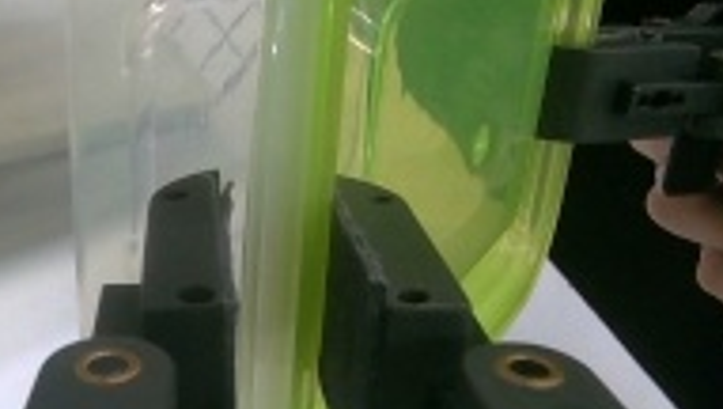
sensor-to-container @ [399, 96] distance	20cm
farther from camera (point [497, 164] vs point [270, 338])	point [497, 164]
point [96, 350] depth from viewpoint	7cm
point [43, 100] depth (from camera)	33cm
